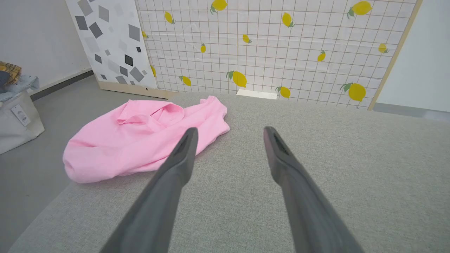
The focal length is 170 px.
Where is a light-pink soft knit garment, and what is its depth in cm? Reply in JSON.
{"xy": [105, 153], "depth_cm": 24.1}
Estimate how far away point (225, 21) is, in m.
0.813
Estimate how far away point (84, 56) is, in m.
1.520
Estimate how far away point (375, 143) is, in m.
0.294
